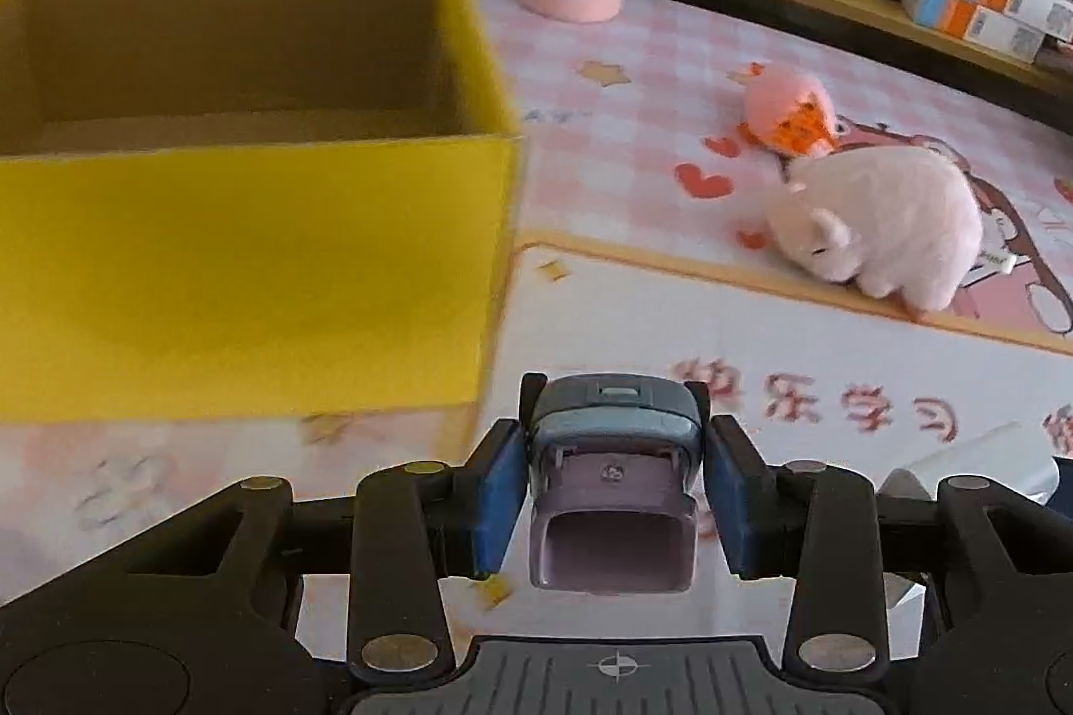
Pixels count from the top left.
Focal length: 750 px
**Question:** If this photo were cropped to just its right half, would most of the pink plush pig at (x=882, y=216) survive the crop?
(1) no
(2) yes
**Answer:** (2)

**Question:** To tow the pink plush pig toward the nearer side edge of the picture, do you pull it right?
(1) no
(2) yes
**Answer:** (2)

